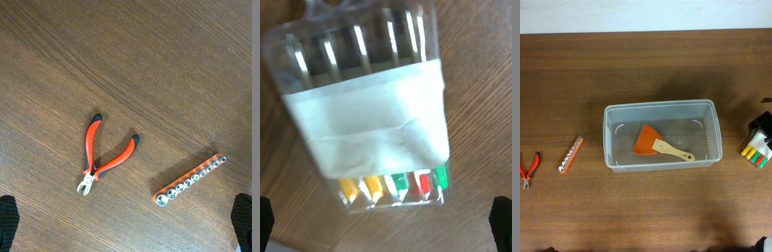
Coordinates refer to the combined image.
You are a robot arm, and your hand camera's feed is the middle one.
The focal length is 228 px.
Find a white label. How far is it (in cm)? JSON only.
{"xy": [369, 119], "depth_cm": 10.3}
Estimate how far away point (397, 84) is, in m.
0.093
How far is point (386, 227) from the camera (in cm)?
18.4
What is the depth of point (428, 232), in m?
0.185
